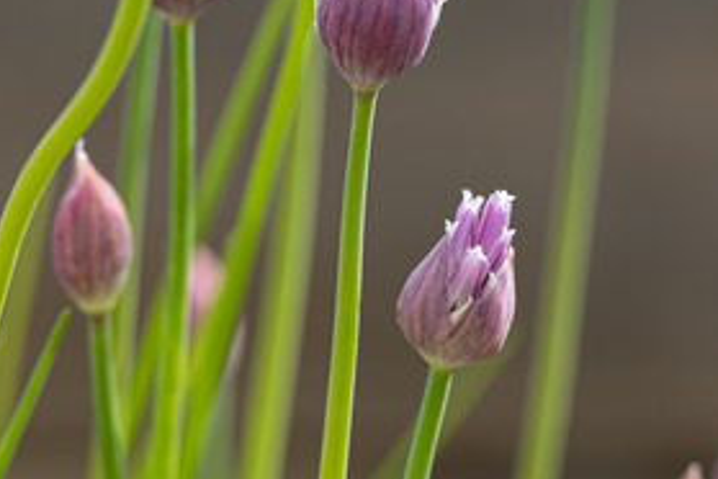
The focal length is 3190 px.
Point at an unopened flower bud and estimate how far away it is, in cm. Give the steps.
Pixel: (464, 287)
Edge pixels: (436, 366), (495, 191)
Apparent size = √((495 − 436)² + (366 − 191)²) = 185 px
Actual size ≈ 1.8 cm
Distance from the camera = focal length × actual size / apparent size = 3190 × 1.8 / 185 = 31.0 cm
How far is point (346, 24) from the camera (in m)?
0.310
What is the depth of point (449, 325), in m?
0.316
